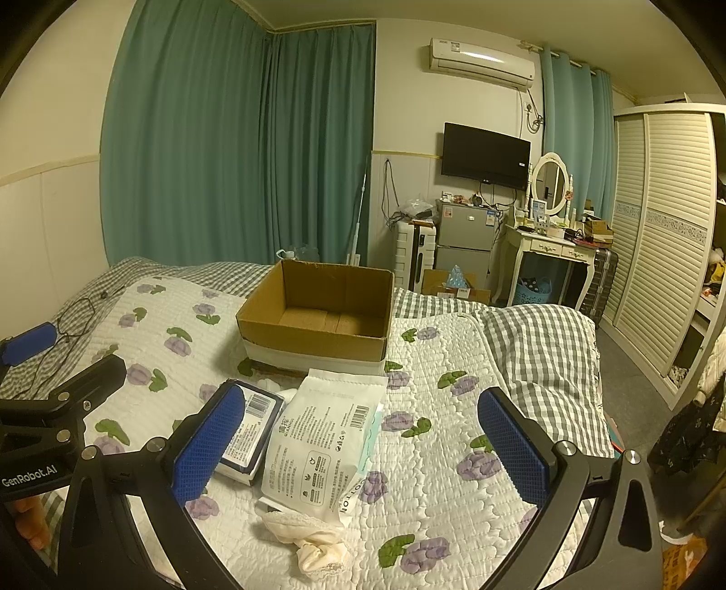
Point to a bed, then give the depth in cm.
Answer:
(453, 454), 27.8 cm

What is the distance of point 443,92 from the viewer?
168.1 centimetres

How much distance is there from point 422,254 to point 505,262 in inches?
29.04

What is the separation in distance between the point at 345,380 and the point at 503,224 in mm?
2158

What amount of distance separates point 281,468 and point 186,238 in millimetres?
1526

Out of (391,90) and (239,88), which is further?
(391,90)

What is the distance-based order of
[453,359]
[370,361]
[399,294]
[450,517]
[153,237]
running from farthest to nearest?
[153,237], [399,294], [453,359], [370,361], [450,517]

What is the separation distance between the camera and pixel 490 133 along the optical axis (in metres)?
1.702

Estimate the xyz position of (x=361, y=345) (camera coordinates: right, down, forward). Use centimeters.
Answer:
(-0.2, 5.4, 37.0)

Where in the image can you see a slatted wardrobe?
(657, 226)

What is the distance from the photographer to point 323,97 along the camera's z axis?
6.064 feet

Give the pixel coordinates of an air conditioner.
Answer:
(480, 61)

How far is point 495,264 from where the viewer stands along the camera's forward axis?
2.072m

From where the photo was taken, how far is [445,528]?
19.2 cm

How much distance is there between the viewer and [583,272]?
1.748 m

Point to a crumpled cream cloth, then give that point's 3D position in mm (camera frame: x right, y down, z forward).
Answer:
[308,540], at (-50, 215, 184)

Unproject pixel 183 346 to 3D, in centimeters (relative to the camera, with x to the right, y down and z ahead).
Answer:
(-30.7, 7.1, 40.1)

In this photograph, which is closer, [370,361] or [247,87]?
[370,361]

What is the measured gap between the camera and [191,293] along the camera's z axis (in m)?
0.527

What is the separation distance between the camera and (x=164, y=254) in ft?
3.868

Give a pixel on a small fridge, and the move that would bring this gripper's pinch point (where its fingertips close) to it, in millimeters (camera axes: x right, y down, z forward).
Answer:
(462,245), offset (685, -448, 1697)

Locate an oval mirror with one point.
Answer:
(549,181)

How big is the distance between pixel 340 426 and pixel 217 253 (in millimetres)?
1747
